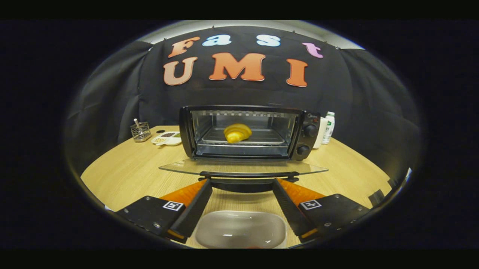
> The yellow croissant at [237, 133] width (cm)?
roughly 7.9 cm
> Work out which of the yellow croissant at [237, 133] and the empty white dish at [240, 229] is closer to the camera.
the empty white dish
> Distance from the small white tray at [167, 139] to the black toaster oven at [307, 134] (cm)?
roughly 54.1 cm
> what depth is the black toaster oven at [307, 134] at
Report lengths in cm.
roughly 28.5 cm
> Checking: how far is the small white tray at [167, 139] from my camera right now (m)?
roughly 0.479 m
